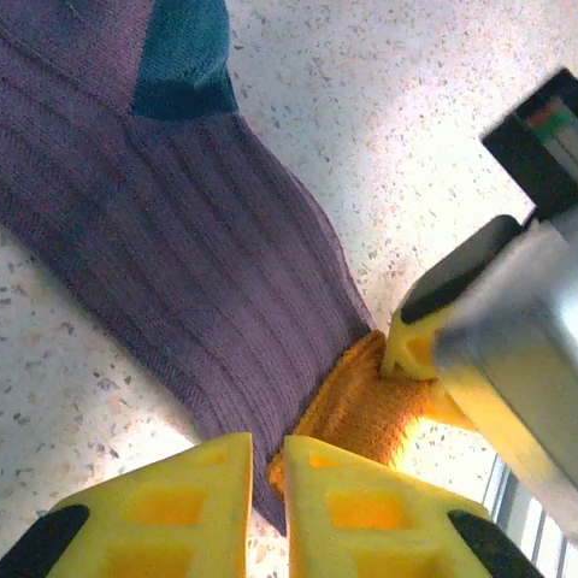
Wrist image vertical direction from the gripper axis for the sock at (83, 117)	Up
approach-axis distance from the gripper tips to the sock at (83, 117)	7 cm
required lateral move for the sock at (83, 117)	Left
the orange cuff at (361, 412) distance from fingertips	7 cm
